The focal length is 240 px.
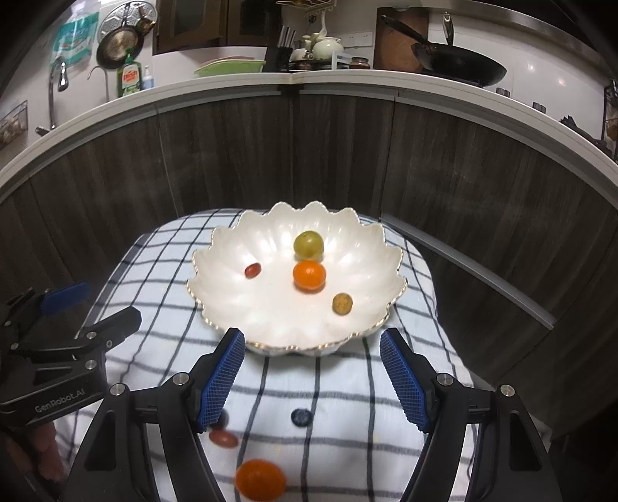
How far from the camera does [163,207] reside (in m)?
0.565

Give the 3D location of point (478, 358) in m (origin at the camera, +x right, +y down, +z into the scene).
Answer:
(0.506, 0.285, 0.562)

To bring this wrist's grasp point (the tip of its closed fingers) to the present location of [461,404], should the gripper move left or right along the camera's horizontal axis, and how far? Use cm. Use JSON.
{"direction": "right", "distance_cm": 4.9}

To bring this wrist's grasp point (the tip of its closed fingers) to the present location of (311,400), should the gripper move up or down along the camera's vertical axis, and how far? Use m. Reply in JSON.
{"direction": "down", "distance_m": 0.106}

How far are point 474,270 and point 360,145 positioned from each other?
0.440 metres

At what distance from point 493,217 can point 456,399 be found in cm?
50.7

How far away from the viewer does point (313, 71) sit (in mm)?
521

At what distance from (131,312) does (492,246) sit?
618 mm

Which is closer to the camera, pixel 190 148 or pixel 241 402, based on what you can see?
pixel 241 402

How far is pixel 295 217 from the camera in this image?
410mm

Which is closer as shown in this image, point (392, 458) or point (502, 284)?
point (392, 458)

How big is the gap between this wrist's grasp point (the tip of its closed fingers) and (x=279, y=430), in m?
0.149

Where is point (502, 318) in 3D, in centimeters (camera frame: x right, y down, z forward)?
(48.9, 13.8, 46.2)

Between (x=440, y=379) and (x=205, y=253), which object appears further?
(x=205, y=253)

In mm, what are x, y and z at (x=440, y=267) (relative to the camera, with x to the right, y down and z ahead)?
(334, 5, 566)

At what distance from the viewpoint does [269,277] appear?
0.358 meters

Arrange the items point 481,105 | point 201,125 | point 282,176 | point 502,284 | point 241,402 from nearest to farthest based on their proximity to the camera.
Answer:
point 241,402 → point 481,105 → point 502,284 → point 201,125 → point 282,176

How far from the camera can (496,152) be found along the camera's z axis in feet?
1.091

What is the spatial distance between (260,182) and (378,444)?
78.7 cm

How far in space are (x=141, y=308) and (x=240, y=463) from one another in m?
0.271

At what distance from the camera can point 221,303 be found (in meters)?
0.297

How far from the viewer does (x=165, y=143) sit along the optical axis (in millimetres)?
474

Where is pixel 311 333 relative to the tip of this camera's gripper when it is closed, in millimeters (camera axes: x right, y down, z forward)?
(-4, 46, 151)

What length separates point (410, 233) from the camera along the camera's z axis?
592mm

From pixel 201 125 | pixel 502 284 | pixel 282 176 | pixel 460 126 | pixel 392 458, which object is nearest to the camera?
pixel 392 458

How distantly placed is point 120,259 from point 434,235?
0.872m

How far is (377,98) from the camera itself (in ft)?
1.534
